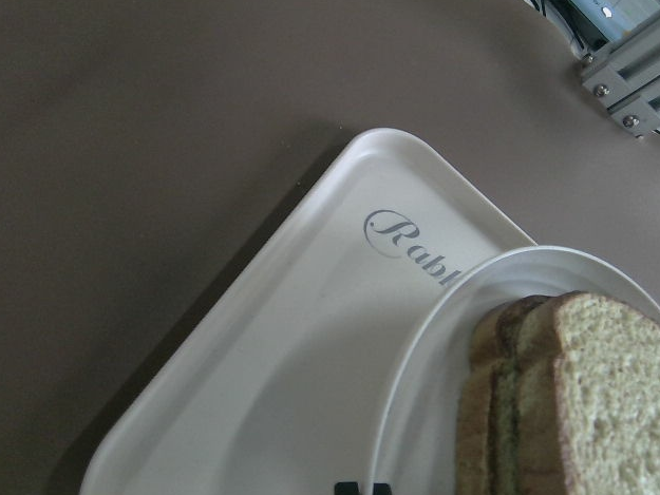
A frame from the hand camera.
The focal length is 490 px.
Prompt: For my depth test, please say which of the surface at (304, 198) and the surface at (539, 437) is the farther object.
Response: the surface at (304, 198)

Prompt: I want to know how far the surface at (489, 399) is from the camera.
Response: 18.6 centimeters

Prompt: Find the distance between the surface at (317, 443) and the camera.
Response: 18.8 centimeters

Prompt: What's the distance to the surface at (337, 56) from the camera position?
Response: 26.9 centimeters

